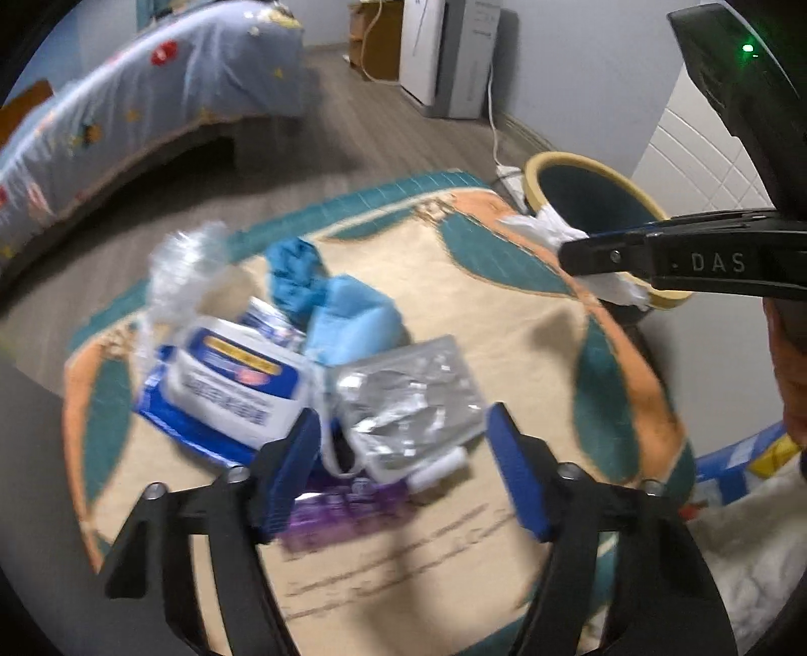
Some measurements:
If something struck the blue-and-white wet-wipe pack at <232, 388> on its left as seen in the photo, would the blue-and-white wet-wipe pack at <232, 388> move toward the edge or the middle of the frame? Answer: the middle
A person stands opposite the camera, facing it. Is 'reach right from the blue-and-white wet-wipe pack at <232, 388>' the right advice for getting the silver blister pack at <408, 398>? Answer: no
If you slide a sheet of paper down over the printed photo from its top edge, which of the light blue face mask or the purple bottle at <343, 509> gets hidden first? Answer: the light blue face mask
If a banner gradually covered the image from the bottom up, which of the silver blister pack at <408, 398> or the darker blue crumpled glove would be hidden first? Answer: the silver blister pack
